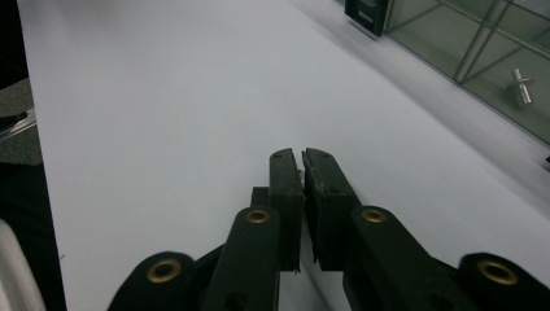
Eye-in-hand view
Input: Distance of pixel (358, 184) from the lens?
Output: About 112 millimeters.
Input: Pixel (496, 220): more than 210 millimeters from the lens or not?
Output: No.
Input: Which one is deeper in the image, pixel (25, 192) or pixel (51, 62)?
Output: Pixel (25, 192).
Input: Calculate the distance from pixel (334, 237) to pixel (496, 220).
Output: About 67 millimeters.
Input: the depth at pixel (334, 237)?
Output: About 74 millimeters.
